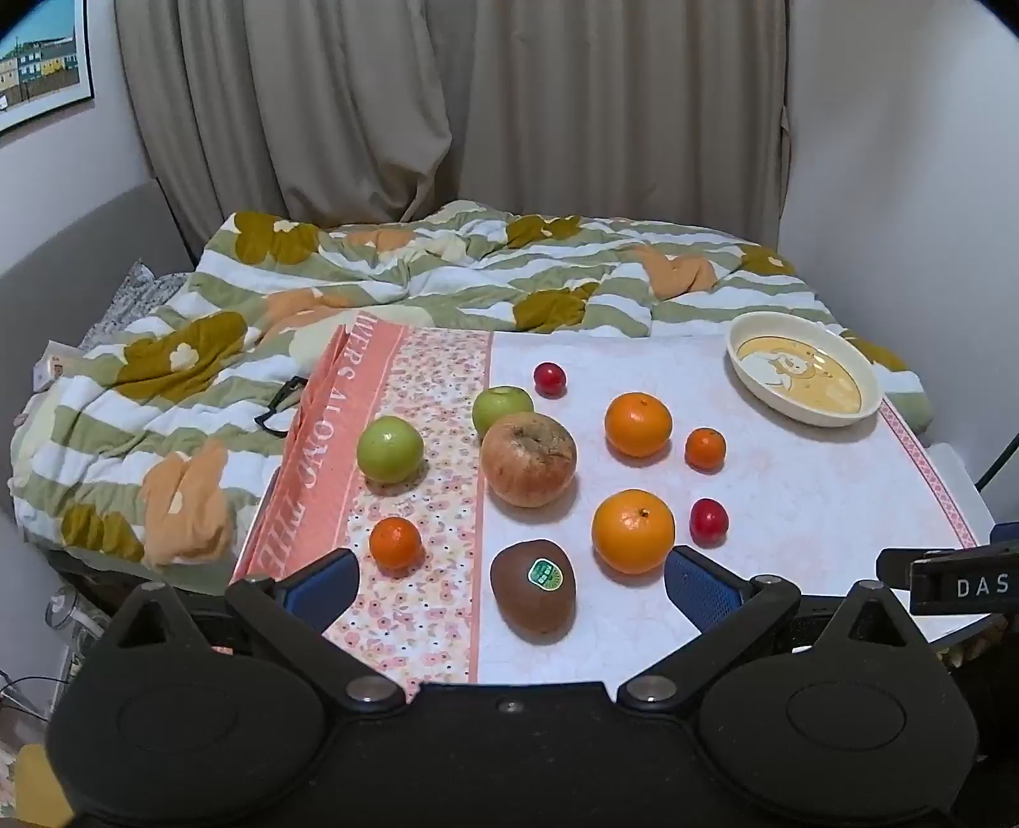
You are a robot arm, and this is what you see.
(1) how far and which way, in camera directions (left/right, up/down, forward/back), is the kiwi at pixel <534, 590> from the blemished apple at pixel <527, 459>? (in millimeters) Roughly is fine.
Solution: Right 2 mm; down 77 mm; back 51 mm.
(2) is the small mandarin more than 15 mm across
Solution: Yes.
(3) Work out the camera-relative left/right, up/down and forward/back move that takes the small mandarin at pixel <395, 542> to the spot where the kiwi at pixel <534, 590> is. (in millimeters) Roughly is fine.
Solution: Right 93 mm; down 20 mm; back 40 mm.
